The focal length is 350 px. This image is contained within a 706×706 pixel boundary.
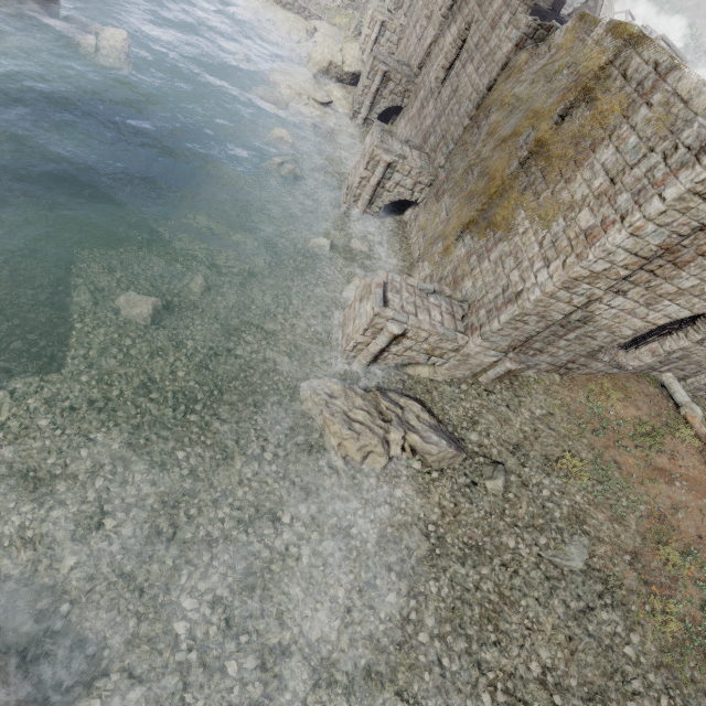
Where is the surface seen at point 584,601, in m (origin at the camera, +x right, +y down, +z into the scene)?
(6.10, 6.56, 9.31)

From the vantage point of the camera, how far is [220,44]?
2456 cm

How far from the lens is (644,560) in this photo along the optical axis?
990 cm

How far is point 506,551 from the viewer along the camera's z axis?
9.75 meters

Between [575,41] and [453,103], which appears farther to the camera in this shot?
[453,103]

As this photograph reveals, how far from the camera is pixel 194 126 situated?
18.4 meters

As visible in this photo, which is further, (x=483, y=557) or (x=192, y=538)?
(x=483, y=557)

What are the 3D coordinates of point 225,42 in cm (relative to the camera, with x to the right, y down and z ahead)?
(-900, -2192, 2492)

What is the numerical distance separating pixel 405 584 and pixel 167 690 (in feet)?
17.6

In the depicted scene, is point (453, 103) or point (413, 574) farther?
point (453, 103)

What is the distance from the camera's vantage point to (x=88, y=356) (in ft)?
32.6

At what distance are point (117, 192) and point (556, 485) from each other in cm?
1916

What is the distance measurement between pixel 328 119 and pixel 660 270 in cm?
2061

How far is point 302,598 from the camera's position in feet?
27.0

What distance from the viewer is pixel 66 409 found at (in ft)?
29.3

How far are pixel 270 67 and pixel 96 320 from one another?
22.5 metres

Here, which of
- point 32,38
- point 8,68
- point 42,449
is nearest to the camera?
point 42,449

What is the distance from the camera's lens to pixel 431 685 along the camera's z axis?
7930 mm

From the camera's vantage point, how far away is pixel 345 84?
25.9 metres

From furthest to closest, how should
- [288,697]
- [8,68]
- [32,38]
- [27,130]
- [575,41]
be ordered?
[32,38] > [8,68] > [27,130] > [575,41] > [288,697]

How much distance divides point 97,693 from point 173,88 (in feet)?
83.1

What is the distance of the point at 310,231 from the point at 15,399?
12.2 m

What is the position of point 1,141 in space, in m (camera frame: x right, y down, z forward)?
(-13.13, -7.89, 13.19)
